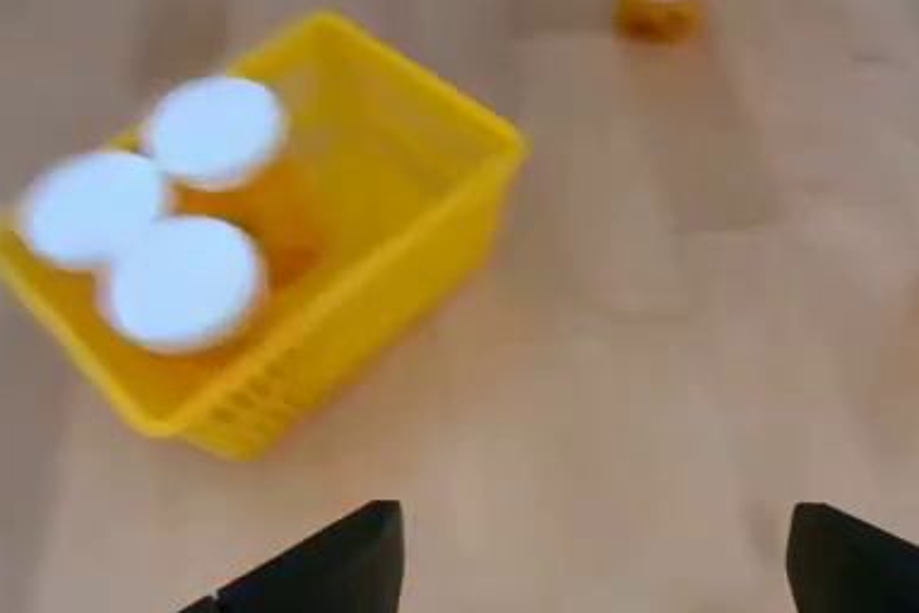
### If a robot correctly reported which side of the white cap located at (184, 287) the bottle located at (665, 25) is on, what did it report, right or left?
A: left
B: right
B

### After a 90-degree clockwise rotation of the image, is the bottle located at (665, 25) positioned below or above the white cap located at (184, 287)?
A: above
B: below
B

